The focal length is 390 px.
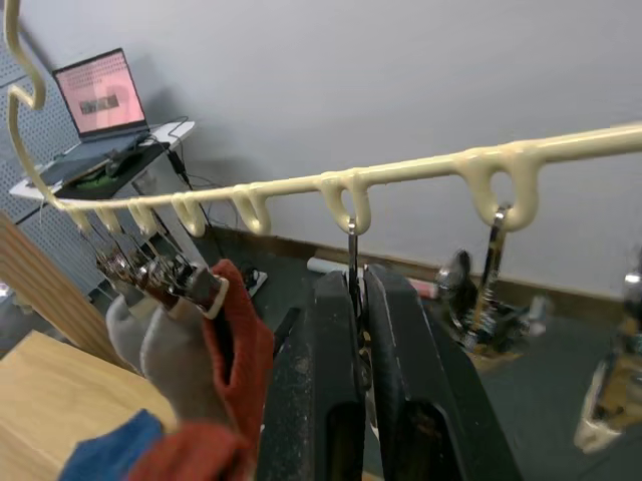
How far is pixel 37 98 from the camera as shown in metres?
0.164

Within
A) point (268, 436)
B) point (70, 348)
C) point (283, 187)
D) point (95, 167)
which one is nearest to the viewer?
point (268, 436)

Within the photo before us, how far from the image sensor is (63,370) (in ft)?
1.533

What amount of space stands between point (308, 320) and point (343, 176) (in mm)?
35

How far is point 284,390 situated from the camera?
63mm

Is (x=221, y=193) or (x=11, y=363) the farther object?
(x=11, y=363)

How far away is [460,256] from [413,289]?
7.8 cm

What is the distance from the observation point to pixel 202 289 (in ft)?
0.612

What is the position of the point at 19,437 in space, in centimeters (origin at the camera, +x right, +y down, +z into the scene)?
(-31.7, 21.0, 40.7)

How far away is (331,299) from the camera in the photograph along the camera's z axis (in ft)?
0.264

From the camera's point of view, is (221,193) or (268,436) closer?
(268,436)

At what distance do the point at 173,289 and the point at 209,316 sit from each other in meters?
0.027

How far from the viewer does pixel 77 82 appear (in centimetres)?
125.4

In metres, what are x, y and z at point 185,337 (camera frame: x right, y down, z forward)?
(-0.073, 0.053, 0.208)

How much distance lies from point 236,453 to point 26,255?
0.409 meters

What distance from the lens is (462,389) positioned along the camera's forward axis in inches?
2.45

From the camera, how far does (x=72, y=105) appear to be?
4.294 feet

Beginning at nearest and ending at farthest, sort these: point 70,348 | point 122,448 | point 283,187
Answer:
point 283,187
point 122,448
point 70,348

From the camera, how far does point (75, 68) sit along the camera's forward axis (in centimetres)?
123.5

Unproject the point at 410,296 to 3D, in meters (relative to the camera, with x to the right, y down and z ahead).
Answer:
(0.019, 0.012, 0.081)

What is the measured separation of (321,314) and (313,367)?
1.3cm

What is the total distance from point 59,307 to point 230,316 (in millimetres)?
372

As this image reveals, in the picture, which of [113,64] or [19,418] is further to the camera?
[113,64]
